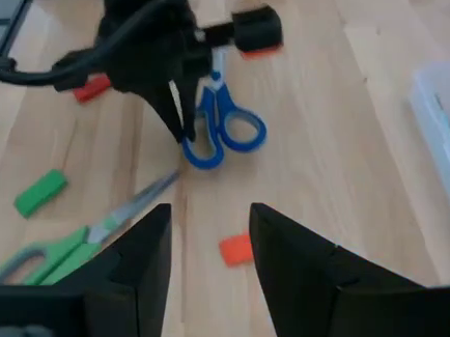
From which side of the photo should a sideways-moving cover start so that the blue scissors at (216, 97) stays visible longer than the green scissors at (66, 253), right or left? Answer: left
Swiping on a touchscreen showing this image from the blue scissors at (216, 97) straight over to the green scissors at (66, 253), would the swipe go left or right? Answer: left
